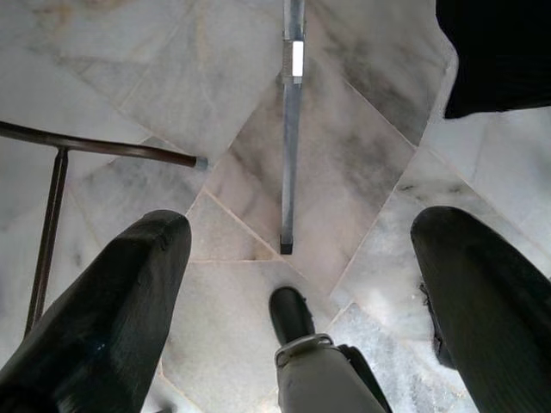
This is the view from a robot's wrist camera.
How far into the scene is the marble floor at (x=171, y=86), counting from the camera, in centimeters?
Approx. 67.2 cm
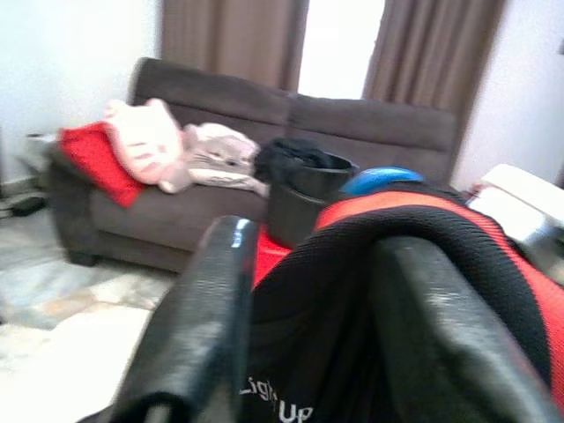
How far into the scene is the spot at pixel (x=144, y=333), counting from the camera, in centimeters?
Approx. 6.0 cm
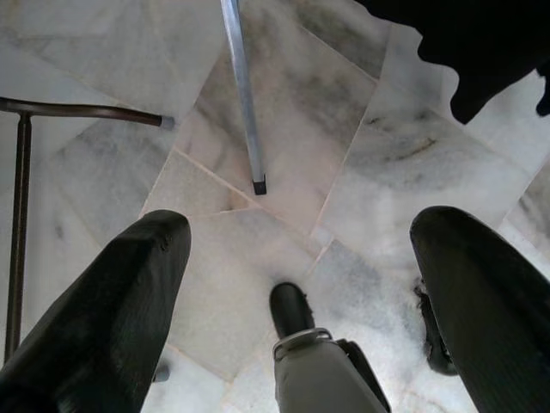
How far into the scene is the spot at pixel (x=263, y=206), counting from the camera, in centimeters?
Approx. 65.3 cm
